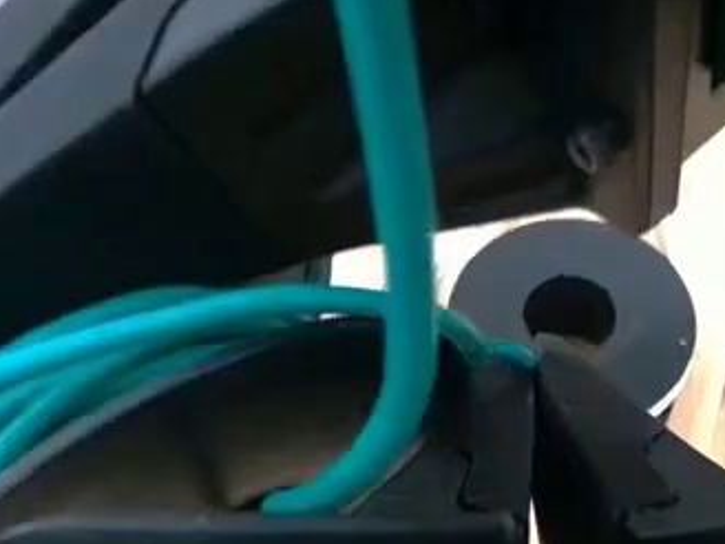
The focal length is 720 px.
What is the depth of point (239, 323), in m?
0.067
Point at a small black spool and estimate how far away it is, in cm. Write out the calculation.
Location: (569, 279)
Opposite edges: (485, 249), (692, 350)
Apparent span = √((692 − 485)² + (350 − 249)²) = 230 px
Actual span ≈ 6.4 cm
Depth = focal length × actual span / apparent span = 720 × 6.4 / 230 = 20.0 cm
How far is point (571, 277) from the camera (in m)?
0.203
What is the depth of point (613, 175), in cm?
7.6
